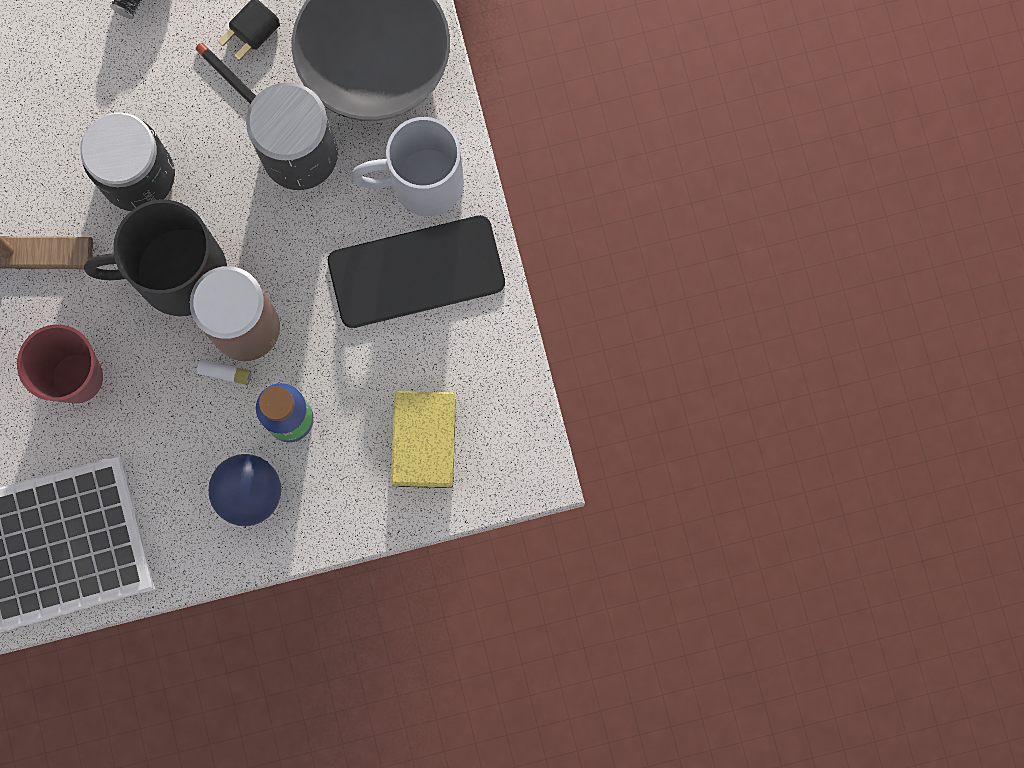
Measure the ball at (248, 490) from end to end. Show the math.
Real span ≈ 6.5 cm
Edge pixels: (208, 490), (280, 490)
Apparent span = 280 - 208 = 72 px
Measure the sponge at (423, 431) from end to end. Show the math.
Real span ≈ 8.8 cm
Edge pixels: (422, 486), (425, 392)
Apparent span = sqrt((425 - 422)^2 + (486 - 392)^2) = 94 px
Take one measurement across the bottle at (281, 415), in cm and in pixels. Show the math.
Real span ≈ 4.4 cm
Edge pixels: (267, 429), (302, 395)
Apparent span = sqrt((302 - 267)^2 + (429 - 395)^2) = 49 px
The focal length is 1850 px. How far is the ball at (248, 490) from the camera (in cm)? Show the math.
Distance = focal length * real span / apparent span = 1850 * 6.5 / 72 = 167.0 cm
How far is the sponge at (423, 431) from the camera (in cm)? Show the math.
Distance = focal length * real span / apparent span = 1850 * 8.8 / 94 = 173.2 cm
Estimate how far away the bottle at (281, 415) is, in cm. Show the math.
Distance = focal length * real span / apparent span = 1850 * 4.4 / 49 = 166.1 cm
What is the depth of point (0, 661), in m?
2.645
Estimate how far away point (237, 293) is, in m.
1.649
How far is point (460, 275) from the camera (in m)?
1.767
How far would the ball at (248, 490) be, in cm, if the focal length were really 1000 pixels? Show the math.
Distance = focal length * real span / apparent span = 1000 * 6.5 / 72 = 90.3 cm
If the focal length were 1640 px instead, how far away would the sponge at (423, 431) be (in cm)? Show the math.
Distance = focal length * real span / apparent span = 1640 * 8.8 / 94 = 153.5 cm
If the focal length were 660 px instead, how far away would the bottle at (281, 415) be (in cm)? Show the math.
Distance = focal length * real span / apparent span = 660 * 4.4 / 49 = 59.3 cm
